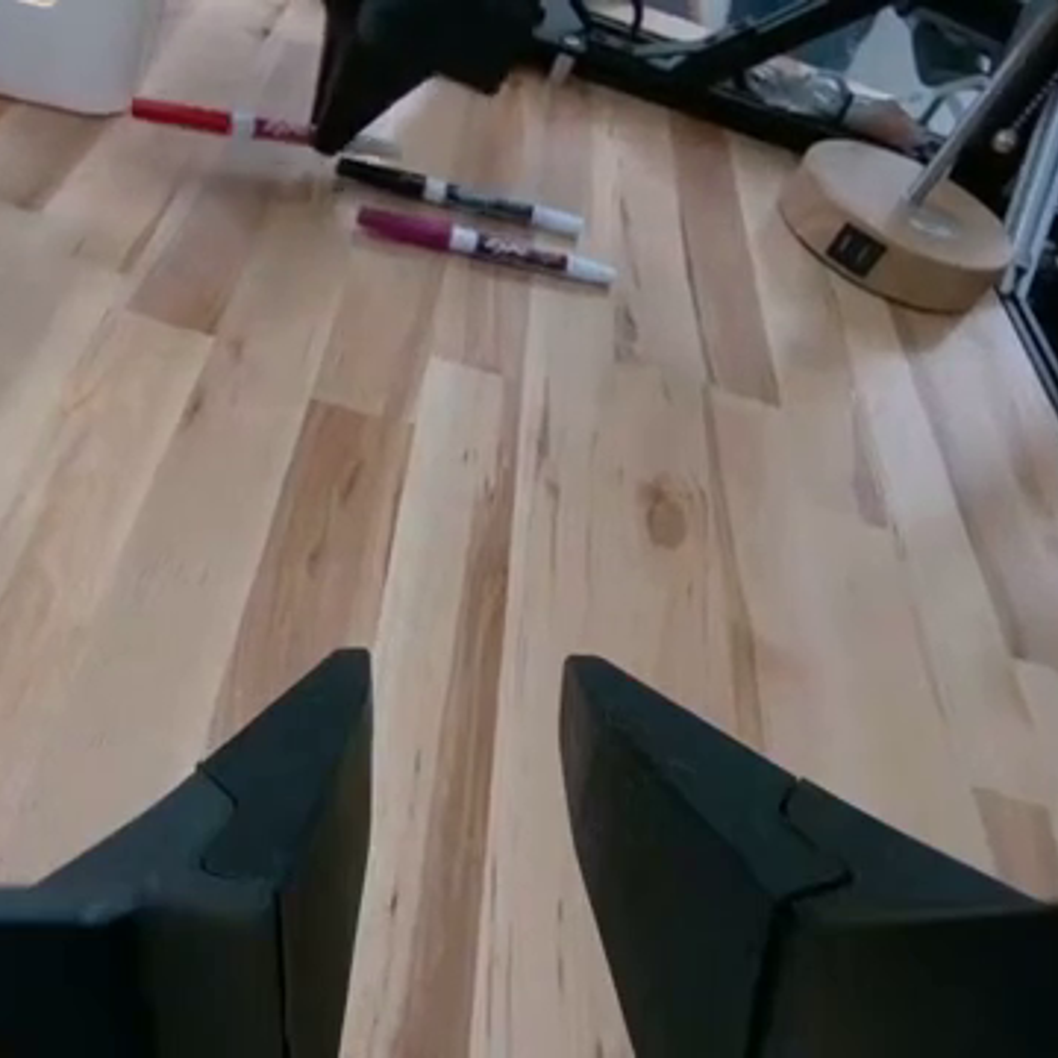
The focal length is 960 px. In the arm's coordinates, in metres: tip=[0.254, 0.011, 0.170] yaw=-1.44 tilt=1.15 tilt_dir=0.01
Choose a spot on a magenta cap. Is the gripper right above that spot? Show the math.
Magenta cap: pixel (407, 227)
Spot straight below the gripper: below the picture
Gap right in the picture ≈ 0.028 m
Gap up in the picture ≈ 0.377 m
Picture right, in the arm's axes = (cos(yaw), sin(yaw)) = (cos(-1.44), sin(-1.44)) = (0.130, -0.991)
Picture up, in the arm's axes = (-sin(yaw), cos(yaw)) = (0.991, 0.130)
Move = gap right × picture right + gap up × picture up = 0.028 × (0.130, -0.991) + 0.377 × (0.991, 0.130) = (0.377, 0.021) m
Target = tip + move = (0.254, 0.011) + (0.377, 0.021) = (0.631, 0.032) m
Distance to move = √(0.377² + 0.021²) = 0.378 m
Lined up (within 0.02 m)? 0.378 ≥ 0.02, so no
